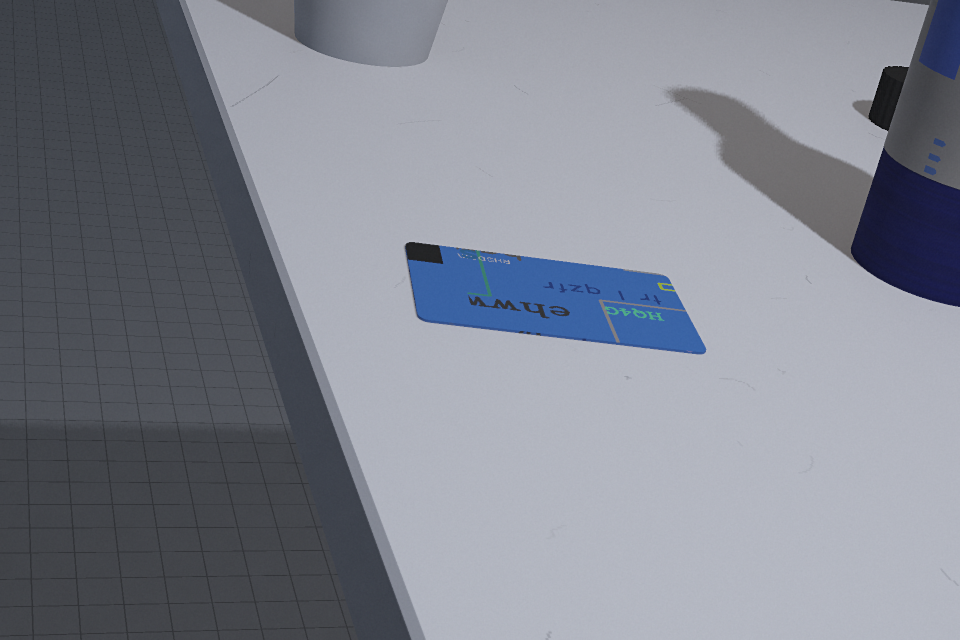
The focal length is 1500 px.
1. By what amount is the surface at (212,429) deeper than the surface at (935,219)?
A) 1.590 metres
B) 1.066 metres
A
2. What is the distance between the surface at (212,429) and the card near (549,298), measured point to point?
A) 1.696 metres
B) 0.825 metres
A
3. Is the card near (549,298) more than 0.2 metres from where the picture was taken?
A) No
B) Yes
B
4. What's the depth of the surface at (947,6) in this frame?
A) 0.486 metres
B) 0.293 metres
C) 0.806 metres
A
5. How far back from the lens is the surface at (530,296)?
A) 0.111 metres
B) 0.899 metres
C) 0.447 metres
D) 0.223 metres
C
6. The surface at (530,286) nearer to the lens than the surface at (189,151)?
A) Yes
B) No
A
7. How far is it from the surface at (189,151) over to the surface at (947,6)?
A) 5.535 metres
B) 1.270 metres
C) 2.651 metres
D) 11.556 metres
C
